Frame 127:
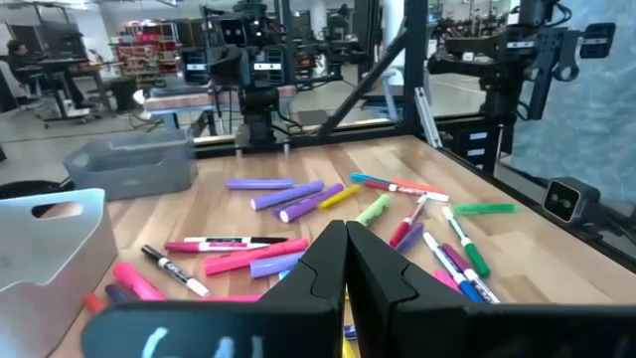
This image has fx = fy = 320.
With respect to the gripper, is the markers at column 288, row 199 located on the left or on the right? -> The markers at column 288, row 199? left.
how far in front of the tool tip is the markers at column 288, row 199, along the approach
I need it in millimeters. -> Roughly 371 millimeters.
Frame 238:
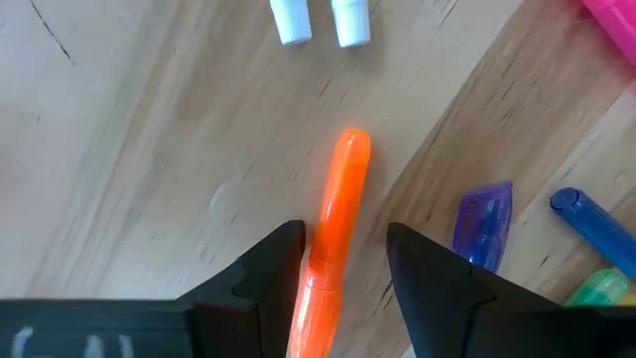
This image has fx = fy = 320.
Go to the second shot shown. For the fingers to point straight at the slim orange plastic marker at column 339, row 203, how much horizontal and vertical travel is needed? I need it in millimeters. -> Adjust 5 millimeters to the left and 18 millimeters up.
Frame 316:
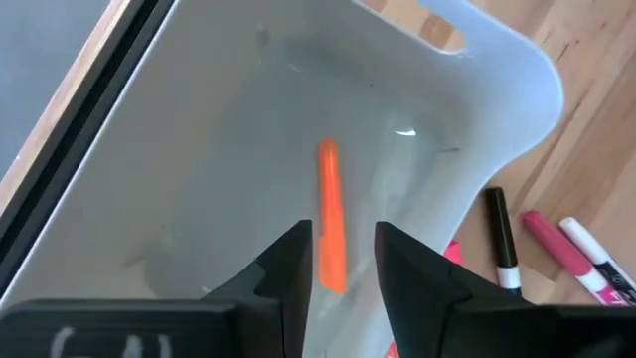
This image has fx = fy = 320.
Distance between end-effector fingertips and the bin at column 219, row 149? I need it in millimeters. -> About 102 millimeters from the bin at column 219, row 149.
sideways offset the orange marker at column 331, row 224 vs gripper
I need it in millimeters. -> I'd say 4 millimeters to the left.
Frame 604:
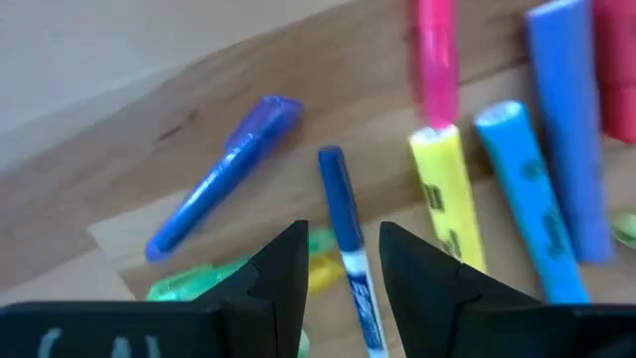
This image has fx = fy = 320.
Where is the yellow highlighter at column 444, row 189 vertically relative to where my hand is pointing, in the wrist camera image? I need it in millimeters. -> You need 10 millimeters up.
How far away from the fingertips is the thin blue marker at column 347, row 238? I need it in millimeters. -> Distance is 28 millimeters.
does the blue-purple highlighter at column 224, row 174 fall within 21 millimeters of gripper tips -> No.
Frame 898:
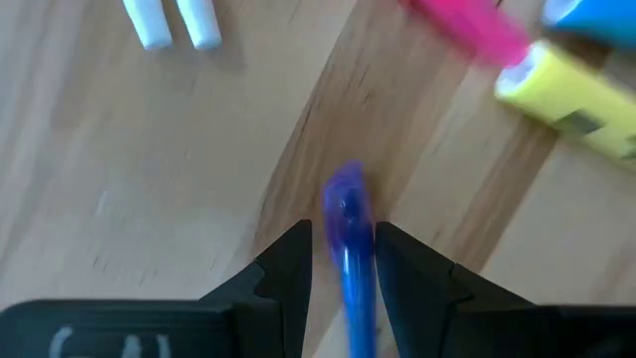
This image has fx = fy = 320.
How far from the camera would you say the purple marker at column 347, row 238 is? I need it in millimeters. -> 106 millimeters, roughly.
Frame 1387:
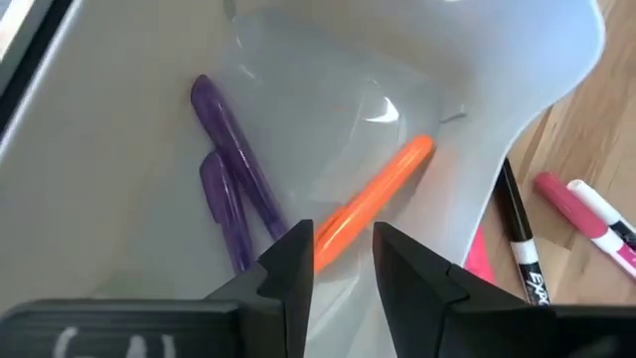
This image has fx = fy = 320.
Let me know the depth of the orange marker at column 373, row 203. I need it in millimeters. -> That's 155 millimeters.
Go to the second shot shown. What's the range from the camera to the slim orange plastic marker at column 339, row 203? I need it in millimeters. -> Maybe 94 millimeters.
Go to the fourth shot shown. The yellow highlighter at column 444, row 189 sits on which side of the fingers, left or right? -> Right!
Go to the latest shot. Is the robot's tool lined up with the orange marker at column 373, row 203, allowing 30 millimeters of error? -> Yes.
